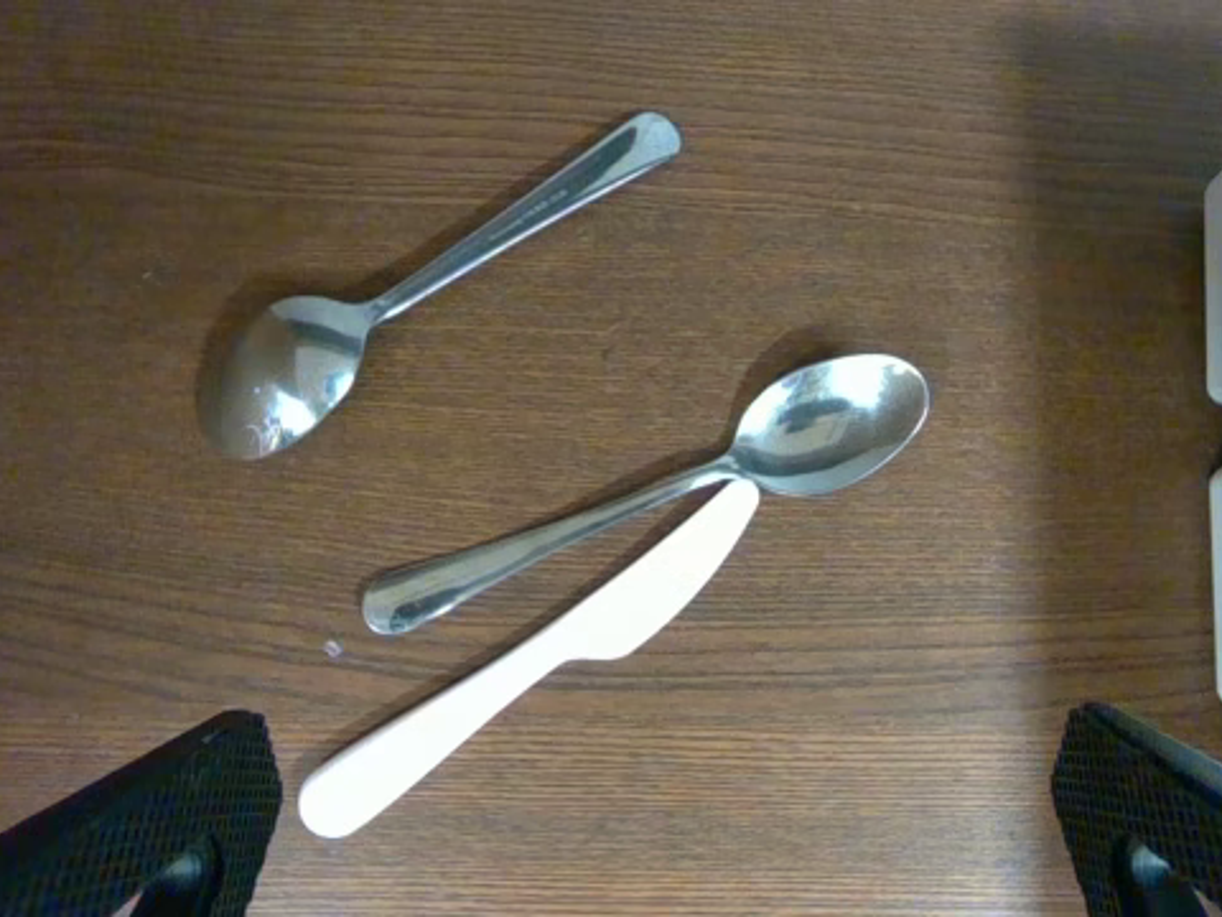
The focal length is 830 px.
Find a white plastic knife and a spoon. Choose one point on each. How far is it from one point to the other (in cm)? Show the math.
White plastic knife: pixel (372, 773), depth ≈ 26.3 cm
Spoon: pixel (831, 421), depth ≈ 27.8 cm
Difference across the image ≈ 18.7 cm
Depth difference = 27.8 − 26.3 = 1.5 cm
Straight-line distance = √(difference across the image² + depth difference²) = √(18.7² + 1.5²) = 18.8 cm
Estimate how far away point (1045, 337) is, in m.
0.290
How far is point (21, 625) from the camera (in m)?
0.265
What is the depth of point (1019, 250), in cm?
29.3
